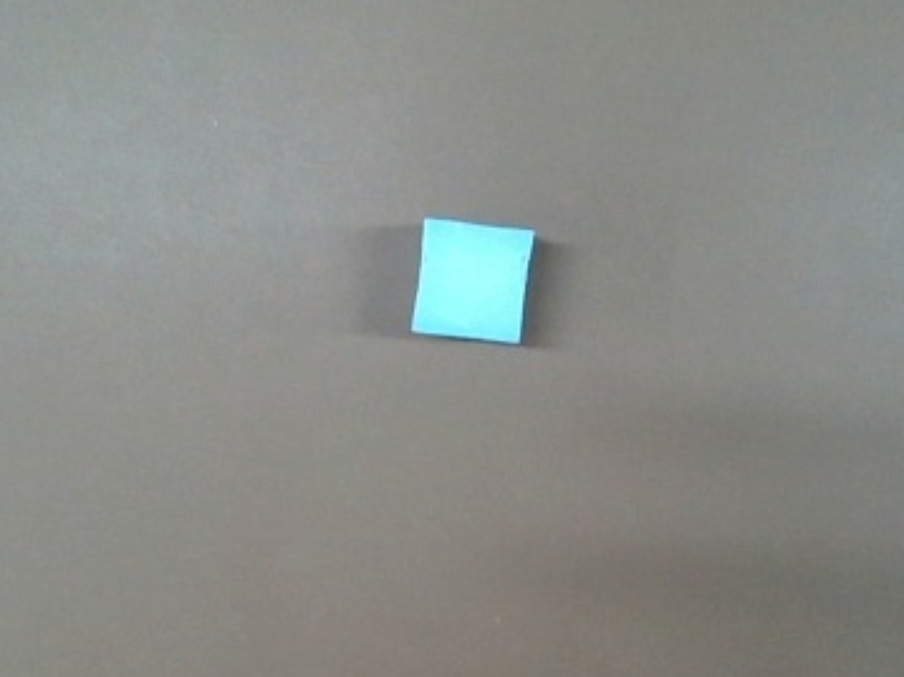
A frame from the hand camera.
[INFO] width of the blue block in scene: 2.3 inches
